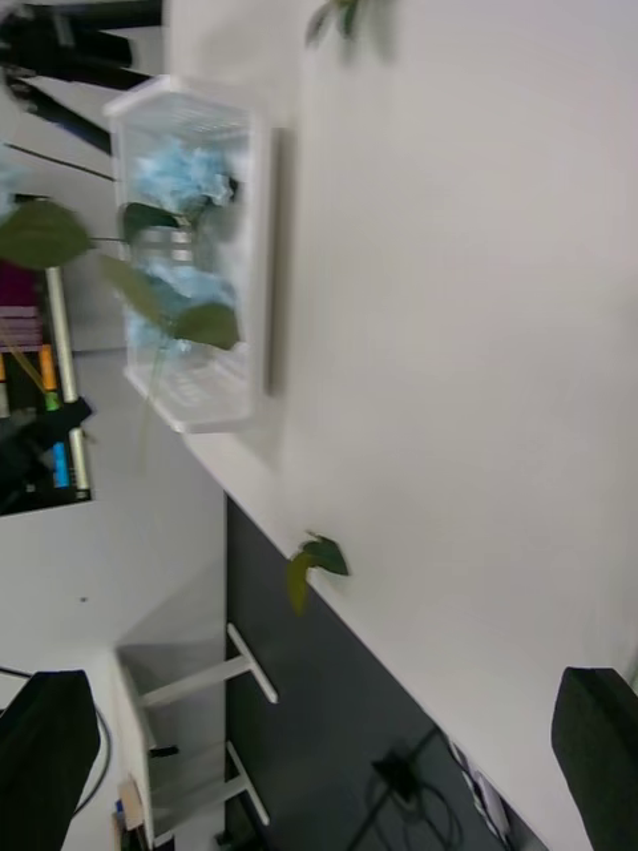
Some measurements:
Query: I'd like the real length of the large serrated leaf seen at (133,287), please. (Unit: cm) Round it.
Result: Approximately 11 centimeters
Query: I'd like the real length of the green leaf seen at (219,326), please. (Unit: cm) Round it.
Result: Approximately 8 centimeters
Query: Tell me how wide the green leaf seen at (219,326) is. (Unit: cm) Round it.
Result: Approximately 5 centimeters
